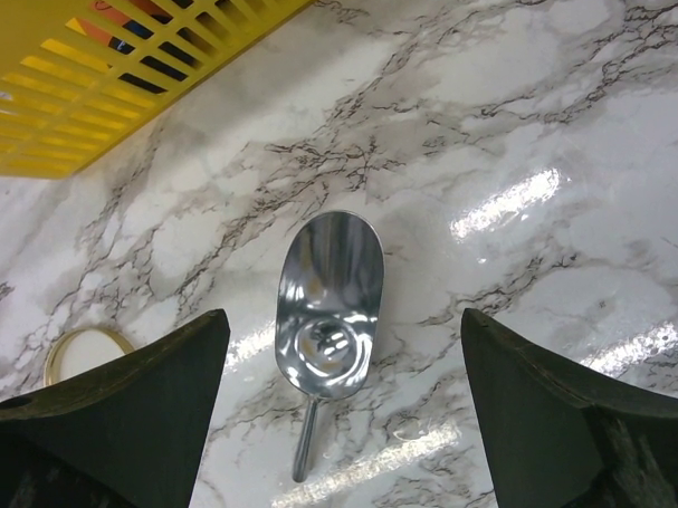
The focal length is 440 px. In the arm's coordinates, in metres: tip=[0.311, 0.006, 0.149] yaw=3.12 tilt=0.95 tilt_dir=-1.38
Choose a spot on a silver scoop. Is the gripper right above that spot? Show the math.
Silver scoop: pixel (330, 295)
Spot straight below the gripper: (411, 303)
Error right in the image ≈ -0.036 m
Error up in the image ≈ 0.006 m
Image right, in the arm's axes = (cos(yaw), sin(yaw)) = (cos(3.12), sin(3.12)) = (-1.000, 0.022)
Image up, in the arm's axes = (-sin(yaw), cos(yaw)) = (-0.022, -1.000)
Move = error right · image right + error up · image up = -0.036 · (-1.000, 0.022) + 0.006 · (-0.022, -1.000) = (0.036, -0.007) m
Goal = tip + move = (0.311, 0.006) + (0.036, -0.007) = (0.347, -0.001) m
Length of the move = √(0.036² + (-0.007)²) = 0.037 m
Lined up (within 0.02 m)? 0.037 ≥ 0.02, so no
